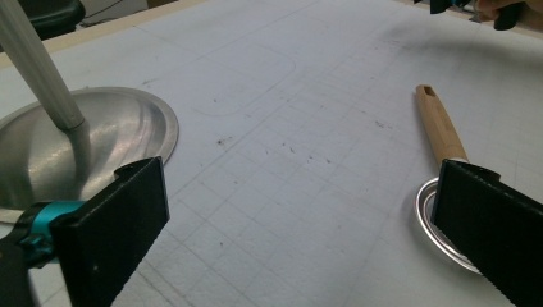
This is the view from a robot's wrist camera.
the surface at (173, 64) depth (from camera)	308 mm
the surface at (133, 91) depth estimate	265 mm
the surface at (121, 54) depth value	316 mm
the surface at (350, 58)-the surface at (208, 122) closer to camera	the surface at (208, 122)
distance from camera to the surface at (121, 266)	68 mm
the surface at (238, 210) depth from viewpoint	184 mm
Euclidean the surface at (121, 266)–the surface at (208, 122)	186 mm
